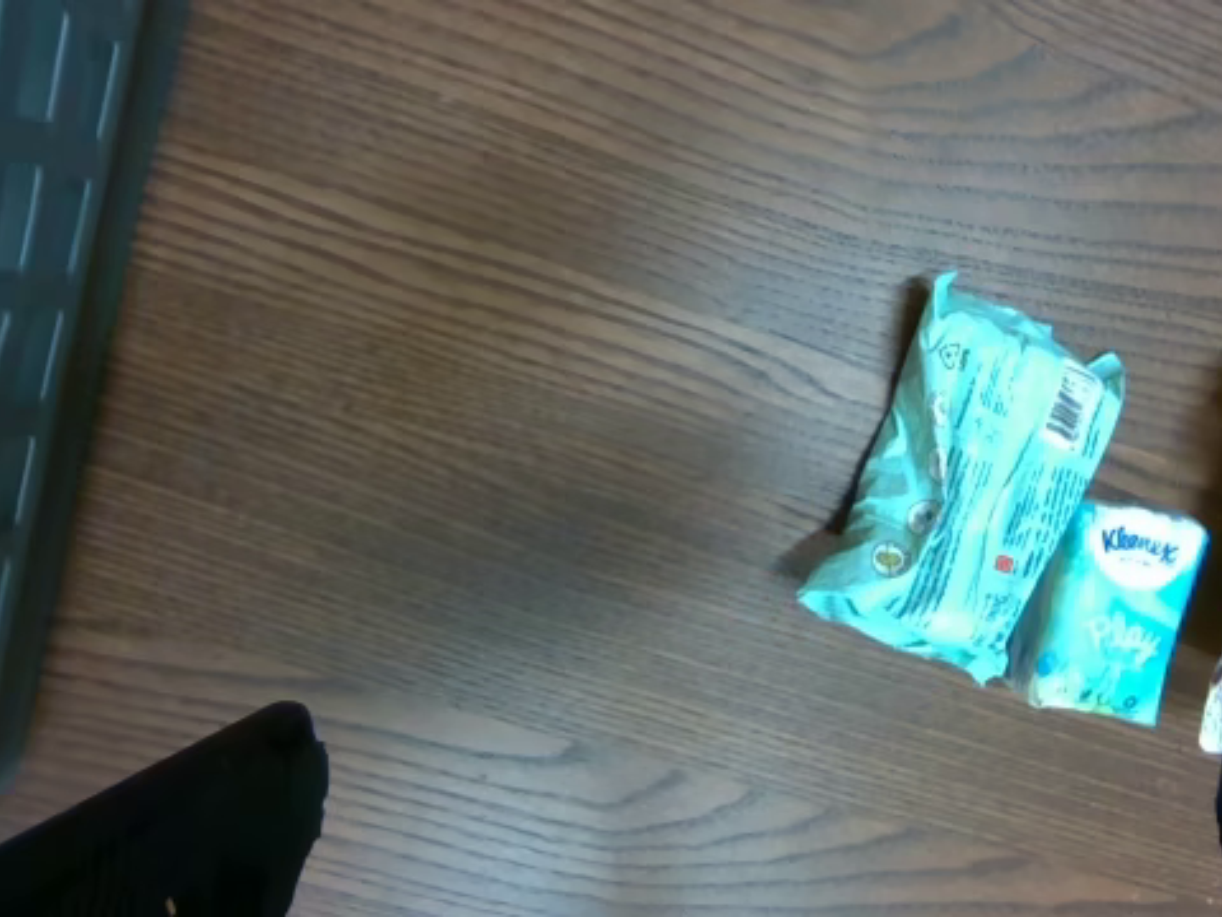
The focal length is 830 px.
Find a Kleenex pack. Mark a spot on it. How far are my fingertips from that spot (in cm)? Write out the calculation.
Where the fingertips would meet: pixel (724, 754), depth: about 9.5 cm
Kleenex pack: pixel (1116, 607), depth: about 26.8 cm
Ahead = object depth - fingertip depth = 26.8 - 9.5 = 17.3 cm
Right of the fingertips: about 12.6 cm
Down from the fingertips: about 1.4 cm
Distance = sqrt(ahead^2 + right^2 + down^2) = sqrt(17.3^2 + 12.6^2 + 1.4^2) = 21.4 cm
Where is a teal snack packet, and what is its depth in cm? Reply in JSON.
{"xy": [963, 485], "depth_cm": 27.3}
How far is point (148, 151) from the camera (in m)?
0.258
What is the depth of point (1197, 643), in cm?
31.9
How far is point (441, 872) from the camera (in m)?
0.307
